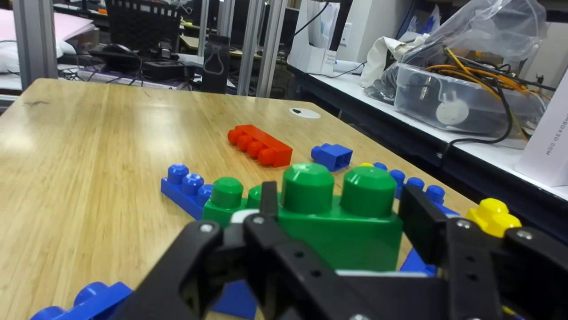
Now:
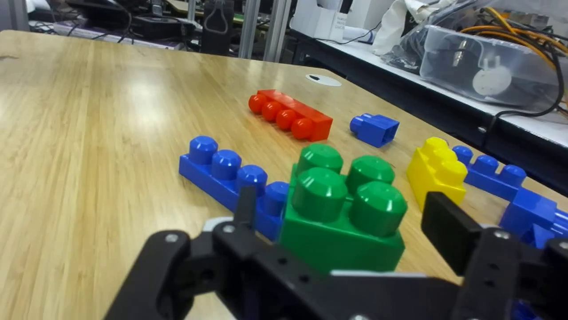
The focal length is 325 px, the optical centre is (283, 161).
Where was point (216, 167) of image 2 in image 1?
[185, 186]
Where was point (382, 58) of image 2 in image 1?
[365, 91]
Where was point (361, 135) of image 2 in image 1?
[318, 162]
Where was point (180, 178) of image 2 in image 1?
[161, 194]
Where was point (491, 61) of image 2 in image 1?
[449, 95]
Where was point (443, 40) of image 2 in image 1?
[412, 76]
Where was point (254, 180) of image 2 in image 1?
[210, 195]
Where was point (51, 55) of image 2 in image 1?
[73, 99]
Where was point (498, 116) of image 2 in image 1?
[452, 143]
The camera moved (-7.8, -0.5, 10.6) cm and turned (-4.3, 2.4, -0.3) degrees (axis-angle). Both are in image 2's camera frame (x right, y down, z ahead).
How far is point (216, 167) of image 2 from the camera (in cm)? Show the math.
Match in image 1: (185, 186)
Lens distortion: small
Without the rotation = (185, 186) rotated by (4.3, -2.4, 0.3) degrees = (170, 161)
Parallax in x = 170 - 216 = -46 px
Pixels from centre = 170 - 283 = -113 px
Depth = (focal length × move right - pixels from centre × move ahead) / parallax = (325 × (-7.8) - (-113) × 10.6) / (-46) = (-2535 - (-1197.8)) / (-46) = -1337.2 / (-46) = 29.1 cm
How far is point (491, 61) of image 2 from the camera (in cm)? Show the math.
Match in image 1: (449, 95)
Lens distortion: small
Without the rotation = (449, 95) rotated by (4.3, -2.4, 0.3) degrees = (435, 72)
Parallax in x = 435 - 491 = -56 px
Pixels from centre = 435 - 283 = 152 px
Depth = (focal length × move right - pixels from centre × move ahead) / parallax = (325 × (-7.8) - 152 × 10.6) / (-56) = (-2535 - 1611.2) / (-56) = -4146.2 / (-56) = 74.0 cm
